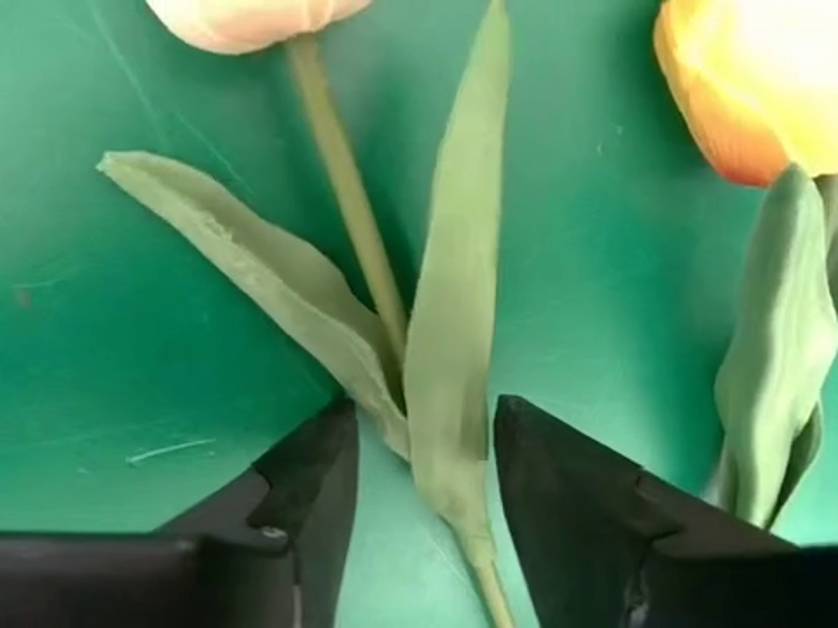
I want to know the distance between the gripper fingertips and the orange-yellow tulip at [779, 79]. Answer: 8.5 centimeters away.
